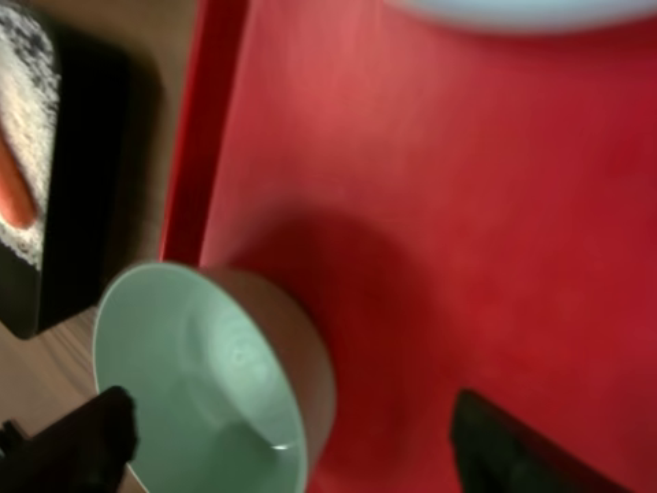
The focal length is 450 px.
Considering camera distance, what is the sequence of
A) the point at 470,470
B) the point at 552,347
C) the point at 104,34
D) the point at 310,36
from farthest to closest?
the point at 104,34 → the point at 310,36 → the point at 552,347 → the point at 470,470

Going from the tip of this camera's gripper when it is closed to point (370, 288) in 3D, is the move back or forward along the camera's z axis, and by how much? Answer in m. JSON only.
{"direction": "forward", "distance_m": 0.082}

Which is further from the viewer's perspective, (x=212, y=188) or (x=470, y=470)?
(x=212, y=188)

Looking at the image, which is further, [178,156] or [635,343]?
[178,156]

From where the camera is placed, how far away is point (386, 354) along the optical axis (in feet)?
0.585

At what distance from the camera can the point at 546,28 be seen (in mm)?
135

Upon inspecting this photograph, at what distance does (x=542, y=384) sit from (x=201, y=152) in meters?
0.161

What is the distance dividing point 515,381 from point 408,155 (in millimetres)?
86

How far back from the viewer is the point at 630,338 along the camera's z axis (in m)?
0.139

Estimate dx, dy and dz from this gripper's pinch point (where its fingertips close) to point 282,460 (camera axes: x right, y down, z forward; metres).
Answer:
(-0.013, 0.065, 0.110)

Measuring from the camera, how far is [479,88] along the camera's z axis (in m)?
0.147

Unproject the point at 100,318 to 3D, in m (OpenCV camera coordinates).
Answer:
(-0.100, 0.031, 0.186)

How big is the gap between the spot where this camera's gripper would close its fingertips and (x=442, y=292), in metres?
0.087

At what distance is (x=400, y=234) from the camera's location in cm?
16.7

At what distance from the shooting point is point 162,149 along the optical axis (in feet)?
0.729

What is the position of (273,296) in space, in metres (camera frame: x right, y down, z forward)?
(-0.023, 0.021, 0.182)

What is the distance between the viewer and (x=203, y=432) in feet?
0.733

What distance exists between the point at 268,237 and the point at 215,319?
49 millimetres

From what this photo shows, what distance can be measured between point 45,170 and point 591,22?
293 mm

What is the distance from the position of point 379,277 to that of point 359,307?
1.6cm

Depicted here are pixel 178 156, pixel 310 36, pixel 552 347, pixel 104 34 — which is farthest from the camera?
pixel 104 34

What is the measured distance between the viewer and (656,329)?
0.446 ft

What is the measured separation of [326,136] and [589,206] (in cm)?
9.2

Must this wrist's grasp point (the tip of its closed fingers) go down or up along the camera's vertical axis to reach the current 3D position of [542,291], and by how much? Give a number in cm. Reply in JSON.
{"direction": "up", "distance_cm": 2.0}

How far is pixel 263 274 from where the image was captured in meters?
0.200

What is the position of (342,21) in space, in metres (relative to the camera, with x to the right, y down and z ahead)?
(0.005, -0.083, 0.164)
